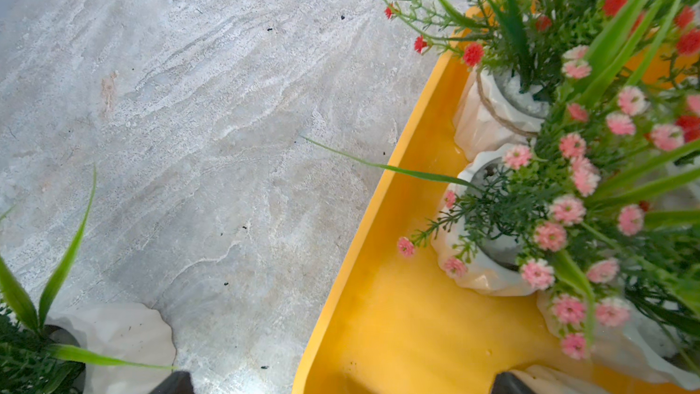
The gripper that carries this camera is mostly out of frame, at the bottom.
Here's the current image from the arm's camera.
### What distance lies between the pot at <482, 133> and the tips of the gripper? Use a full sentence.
The Euclidean distance from the gripper fingertips to the pot at <482, 133> is 8.6 inches.

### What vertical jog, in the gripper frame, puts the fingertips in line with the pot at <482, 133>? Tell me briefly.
Move 1.0 inches up.

